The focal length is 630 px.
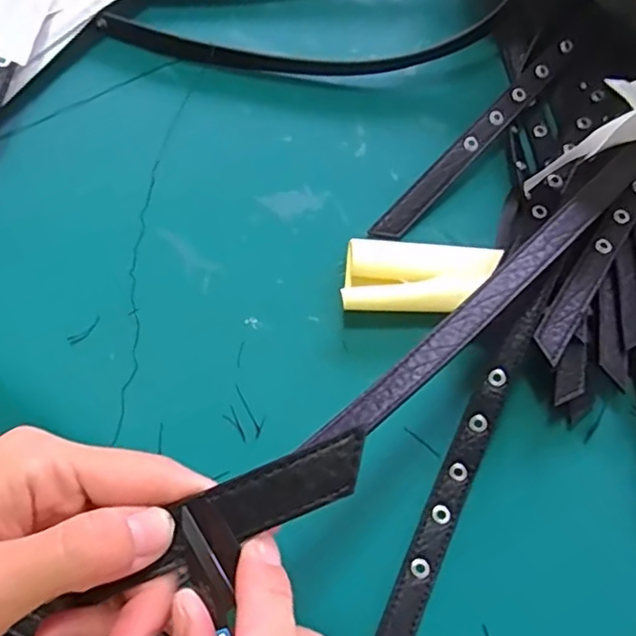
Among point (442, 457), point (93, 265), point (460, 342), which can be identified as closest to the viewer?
point (460, 342)

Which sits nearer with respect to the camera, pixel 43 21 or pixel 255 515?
pixel 255 515

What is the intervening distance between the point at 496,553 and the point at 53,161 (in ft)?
1.267

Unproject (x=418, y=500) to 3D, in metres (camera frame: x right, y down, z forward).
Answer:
(0.058, 0.105, 0.366)

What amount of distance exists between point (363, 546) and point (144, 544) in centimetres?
19.8

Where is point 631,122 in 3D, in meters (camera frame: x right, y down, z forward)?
(0.191, -0.119, 0.386)

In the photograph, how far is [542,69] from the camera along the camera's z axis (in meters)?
0.477

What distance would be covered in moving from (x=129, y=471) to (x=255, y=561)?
0.155 feet

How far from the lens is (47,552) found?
171 mm

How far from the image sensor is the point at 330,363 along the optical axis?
0.400 meters

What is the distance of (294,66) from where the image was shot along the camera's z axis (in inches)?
19.06

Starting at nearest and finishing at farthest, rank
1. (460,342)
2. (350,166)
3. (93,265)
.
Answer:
(460,342)
(93,265)
(350,166)

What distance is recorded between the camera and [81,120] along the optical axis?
46.2cm

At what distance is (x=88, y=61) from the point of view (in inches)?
19.08

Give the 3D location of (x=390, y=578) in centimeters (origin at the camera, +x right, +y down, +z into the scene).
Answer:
(4.0, 14.4, 35.0)

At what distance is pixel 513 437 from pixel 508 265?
0.343 feet

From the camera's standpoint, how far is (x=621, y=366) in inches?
15.09

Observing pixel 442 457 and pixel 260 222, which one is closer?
pixel 442 457

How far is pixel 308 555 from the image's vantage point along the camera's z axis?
0.355m

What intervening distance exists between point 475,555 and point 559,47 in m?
0.377

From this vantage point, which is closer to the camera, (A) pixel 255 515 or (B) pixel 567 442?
(A) pixel 255 515

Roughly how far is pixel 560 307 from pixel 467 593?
17.5 cm

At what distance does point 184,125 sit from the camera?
18.19 inches
